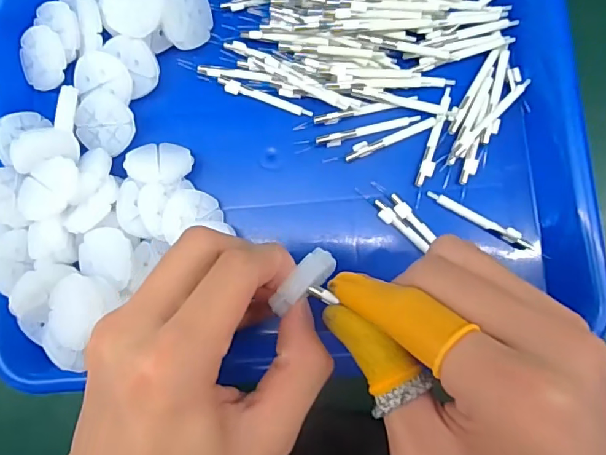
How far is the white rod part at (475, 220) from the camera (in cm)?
26.7
